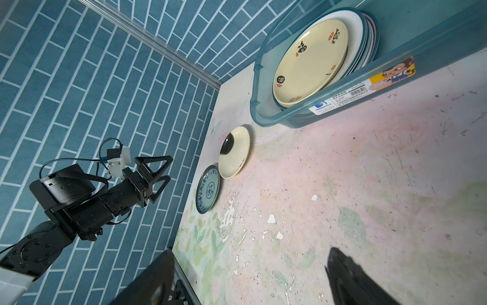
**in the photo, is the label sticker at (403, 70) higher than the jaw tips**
Yes.

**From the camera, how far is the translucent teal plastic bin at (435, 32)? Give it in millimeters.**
Roughly 157 millimetres.

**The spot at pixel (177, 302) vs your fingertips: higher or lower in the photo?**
Lower.

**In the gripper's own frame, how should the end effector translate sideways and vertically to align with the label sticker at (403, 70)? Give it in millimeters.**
Right 185 millimetres, up 84 millimetres.

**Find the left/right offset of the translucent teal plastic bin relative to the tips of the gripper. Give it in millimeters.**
Right 173 millimetres.

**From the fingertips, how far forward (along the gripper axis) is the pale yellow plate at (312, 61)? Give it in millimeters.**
Roughly 304 millimetres.

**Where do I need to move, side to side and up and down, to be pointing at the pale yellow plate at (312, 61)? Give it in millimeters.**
Right 123 millimetres, up 94 millimetres.

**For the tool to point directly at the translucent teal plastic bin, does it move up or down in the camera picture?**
Up.

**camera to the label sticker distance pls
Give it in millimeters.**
Roughly 202 millimetres.

